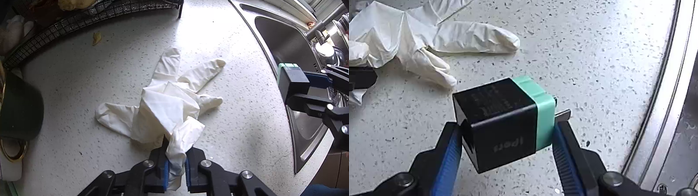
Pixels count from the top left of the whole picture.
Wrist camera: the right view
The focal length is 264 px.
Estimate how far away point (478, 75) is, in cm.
22.3
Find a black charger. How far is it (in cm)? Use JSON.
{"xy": [501, 126], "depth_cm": 9.8}
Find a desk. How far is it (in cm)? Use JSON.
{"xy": [592, 7], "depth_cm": 23.1}
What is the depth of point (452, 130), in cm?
10.4
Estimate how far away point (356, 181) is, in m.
0.203
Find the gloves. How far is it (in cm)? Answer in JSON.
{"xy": [418, 34], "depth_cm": 22.4}
